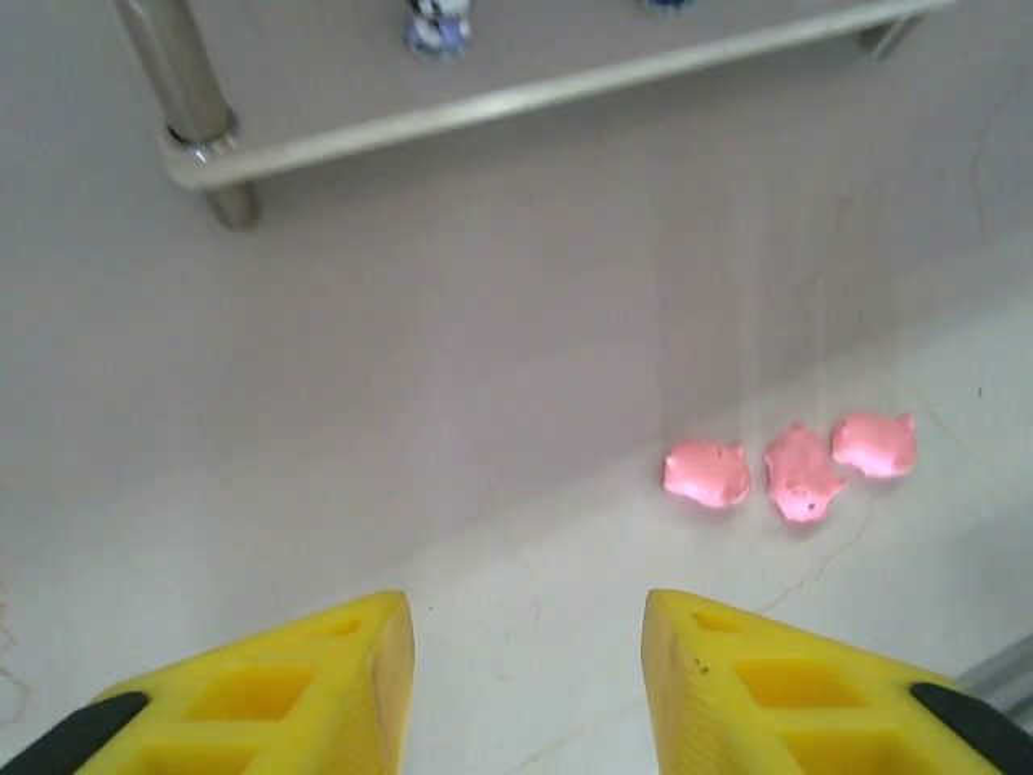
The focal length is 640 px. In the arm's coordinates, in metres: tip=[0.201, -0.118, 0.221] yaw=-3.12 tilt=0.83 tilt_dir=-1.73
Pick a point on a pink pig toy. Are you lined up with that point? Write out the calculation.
Pink pig toy: pixel (707, 472)
Where the gripper would land if lowered straight down: (441, 629)
Offset right in the image ~ 0.124 m
Offset up in the image ~ 0.068 m
Image right, in the arm's axes = (cos(yaw), sin(yaw)) = (cos(-3.12), sin(-3.12)) = (-1.000, -0.022)
Image up, in the arm's axes = (-sin(yaw), cos(yaw)) = (0.022, -1.000)
Move = offset right * image right + offset up * image up = 0.124 * (-1.000, -0.022) + 0.068 * (0.022, -1.000) = (-0.123, -0.071) m
New position = tip + move = (0.201, -0.118) + (-0.123, -0.071) = (0.078, -0.189) m
Length of the move = sqrt((-0.123)**2 + (-0.071)**2) = 0.142 m
Lined up (within 0.02 m)? 0.142 >= 0.02, so no
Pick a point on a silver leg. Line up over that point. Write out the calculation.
Silver leg: pixel (163, 31)
Where the gripper would land if lowered straight down: (441, 629)
Offset right in the image ~ -0.110 m
Offset up in the image ~ 0.192 m
Image right, in the arm's axes = (cos(yaw), sin(yaw)) = (cos(-3.12), sin(-3.12)) = (-1.000, -0.022)
Image up, in the arm's axes = (-sin(yaw), cos(yaw)) = (0.022, -1.000)
Move = offset right * image right + offset up * image up = -0.110 * (-1.000, -0.022) + 0.192 * (0.022, -1.000) = (0.114, -0.190) m
New position = tip + move = (0.201, -0.118) + (0.114, -0.190) = (0.315, -0.308) m
Length of the move = sqrt(0.114**2 + (-0.190)**2) = 0.222 m
Lined up before moving (within 0.02 m)? 0.222 >= 0.02, so no
